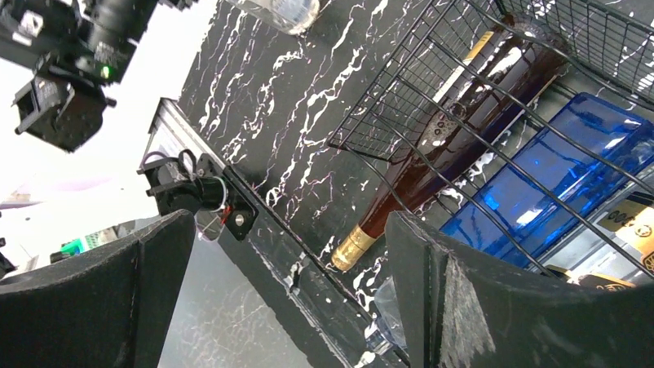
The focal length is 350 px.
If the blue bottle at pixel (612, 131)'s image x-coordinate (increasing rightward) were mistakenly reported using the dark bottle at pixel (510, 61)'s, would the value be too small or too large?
too small
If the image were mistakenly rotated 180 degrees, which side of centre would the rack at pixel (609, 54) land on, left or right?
left
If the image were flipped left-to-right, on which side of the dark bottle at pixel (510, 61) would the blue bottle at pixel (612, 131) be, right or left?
left
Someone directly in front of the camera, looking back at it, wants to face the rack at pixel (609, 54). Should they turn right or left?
left
